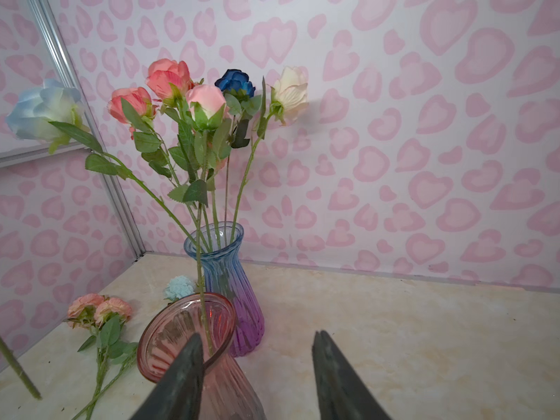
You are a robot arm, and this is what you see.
Before approaching the pink vase @ 229,400, how far must I move horizontally and vertically to be lined up in centimeters? Answer in a sentence. Shift 2.7 cm to the left and 19.5 cm down.
What's the camera's distance to the blue vase @ 225,276 in centimeters? Tell me briefly. Around 38.7 cm.
How far does the blue vase @ 225,276 sit to either side of the jaws in centimeters? Answer in a sentence. That's 4.8 cm to the left.
How much farther forward along the approach axis is the pink vase @ 229,400 than the fingertips in centimeters? Tell me briefly. 7.8 cm forward.
